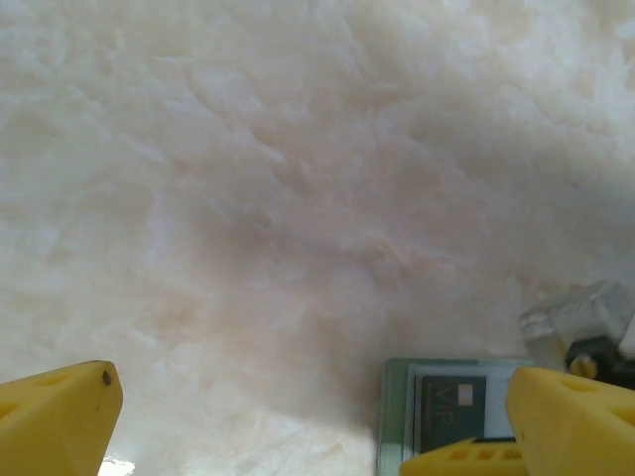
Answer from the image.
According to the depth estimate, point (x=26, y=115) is 21.2 centimetres from the camera.
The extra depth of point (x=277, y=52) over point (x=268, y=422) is 3.5 centimetres.
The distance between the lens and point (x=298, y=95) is 23.7 centimetres.
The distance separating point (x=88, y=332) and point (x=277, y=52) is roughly 19.3 centimetres.
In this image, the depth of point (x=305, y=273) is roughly 22.1 centimetres.
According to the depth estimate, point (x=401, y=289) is 22.8 centimetres from the camera.
